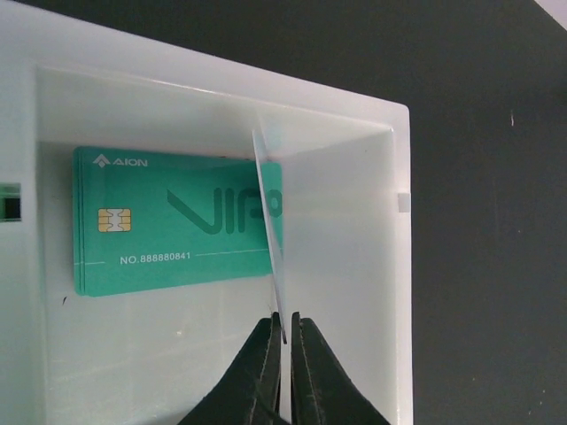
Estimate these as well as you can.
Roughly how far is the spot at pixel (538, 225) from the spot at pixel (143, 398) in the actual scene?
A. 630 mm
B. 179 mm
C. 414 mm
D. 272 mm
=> C
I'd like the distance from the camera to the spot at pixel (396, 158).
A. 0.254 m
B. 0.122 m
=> B
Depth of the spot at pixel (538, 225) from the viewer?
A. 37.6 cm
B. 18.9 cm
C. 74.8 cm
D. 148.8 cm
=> A
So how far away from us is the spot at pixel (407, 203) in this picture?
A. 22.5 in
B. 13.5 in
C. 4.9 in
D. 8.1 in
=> C
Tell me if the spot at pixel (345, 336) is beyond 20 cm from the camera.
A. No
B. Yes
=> A
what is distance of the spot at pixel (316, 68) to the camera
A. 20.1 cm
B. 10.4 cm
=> A
